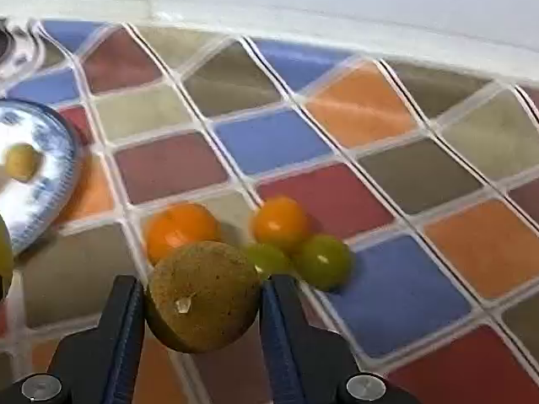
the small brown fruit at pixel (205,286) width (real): 2.5 centimetres
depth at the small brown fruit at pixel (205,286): 11.3 centimetres
